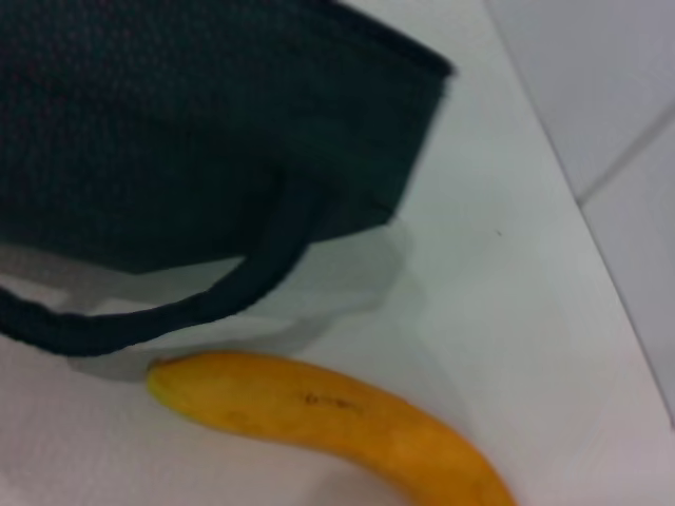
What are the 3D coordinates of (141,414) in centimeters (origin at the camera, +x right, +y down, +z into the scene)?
(-8.4, 6.6, 26.7)

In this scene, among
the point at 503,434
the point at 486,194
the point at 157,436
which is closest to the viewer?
the point at 157,436

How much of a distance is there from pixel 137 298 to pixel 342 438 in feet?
0.368

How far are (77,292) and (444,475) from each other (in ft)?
0.596

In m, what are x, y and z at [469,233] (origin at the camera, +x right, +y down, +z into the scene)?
(0.075, -0.013, 0.383)

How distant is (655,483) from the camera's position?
0.346 metres

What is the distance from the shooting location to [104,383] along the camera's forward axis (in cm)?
27.1

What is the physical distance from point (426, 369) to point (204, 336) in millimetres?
114

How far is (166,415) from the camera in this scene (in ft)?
0.885

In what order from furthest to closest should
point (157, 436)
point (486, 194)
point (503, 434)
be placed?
point (486, 194) → point (503, 434) → point (157, 436)

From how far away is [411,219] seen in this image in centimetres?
37.1

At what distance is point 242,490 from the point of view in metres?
0.264

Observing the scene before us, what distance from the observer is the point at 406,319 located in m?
0.337

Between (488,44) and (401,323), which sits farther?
(488,44)

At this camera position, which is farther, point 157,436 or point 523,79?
point 523,79

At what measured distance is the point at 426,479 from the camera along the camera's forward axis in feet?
0.918

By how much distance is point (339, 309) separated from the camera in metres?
0.325

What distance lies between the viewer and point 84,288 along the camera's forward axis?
0.289 metres

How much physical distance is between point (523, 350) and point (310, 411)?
140 mm

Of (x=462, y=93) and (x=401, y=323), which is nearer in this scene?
(x=401, y=323)

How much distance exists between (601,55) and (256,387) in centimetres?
29.3

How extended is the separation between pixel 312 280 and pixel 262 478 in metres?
0.100

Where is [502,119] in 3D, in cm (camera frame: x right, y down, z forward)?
(10.9, -9.4, 44.4)
